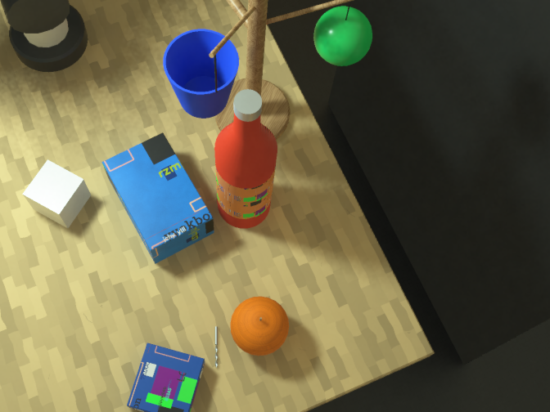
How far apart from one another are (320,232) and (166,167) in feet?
0.772

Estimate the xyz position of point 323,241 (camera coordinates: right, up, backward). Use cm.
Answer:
(6.9, -5.0, -105.6)

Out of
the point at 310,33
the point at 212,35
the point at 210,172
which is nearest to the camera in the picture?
the point at 212,35

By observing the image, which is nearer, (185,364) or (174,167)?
(185,364)

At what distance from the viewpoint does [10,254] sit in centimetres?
102.5

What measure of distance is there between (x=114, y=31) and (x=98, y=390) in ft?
1.805

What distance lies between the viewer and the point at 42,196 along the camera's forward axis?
99.6 cm

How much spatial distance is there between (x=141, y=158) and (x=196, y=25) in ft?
0.907

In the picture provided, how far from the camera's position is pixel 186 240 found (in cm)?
101.5

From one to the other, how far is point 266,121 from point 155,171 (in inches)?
7.59

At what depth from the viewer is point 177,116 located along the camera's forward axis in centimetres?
111.5

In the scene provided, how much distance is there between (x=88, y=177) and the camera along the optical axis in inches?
42.20

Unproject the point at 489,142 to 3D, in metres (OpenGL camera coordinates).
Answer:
(0.392, 0.116, -1.365)

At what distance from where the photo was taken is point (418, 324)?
3.347 ft

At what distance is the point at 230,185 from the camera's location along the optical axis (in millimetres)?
921

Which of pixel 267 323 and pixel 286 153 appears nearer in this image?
pixel 267 323

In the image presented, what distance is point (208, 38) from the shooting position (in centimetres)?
90.1
